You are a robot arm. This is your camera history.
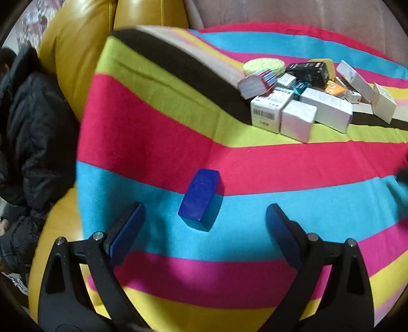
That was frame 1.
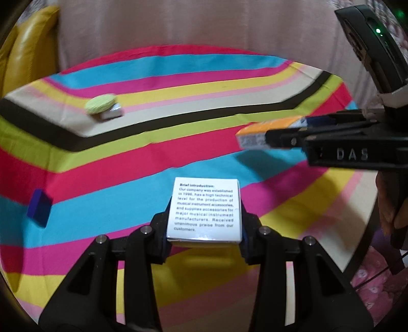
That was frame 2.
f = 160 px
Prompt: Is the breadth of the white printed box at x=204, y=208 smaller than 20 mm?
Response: No

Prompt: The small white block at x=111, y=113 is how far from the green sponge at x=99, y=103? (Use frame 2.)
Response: Looks like 40 mm.

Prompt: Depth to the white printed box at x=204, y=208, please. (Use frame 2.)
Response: I'd estimate 84 mm.

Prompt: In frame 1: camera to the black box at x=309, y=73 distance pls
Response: I'd estimate 192 mm.

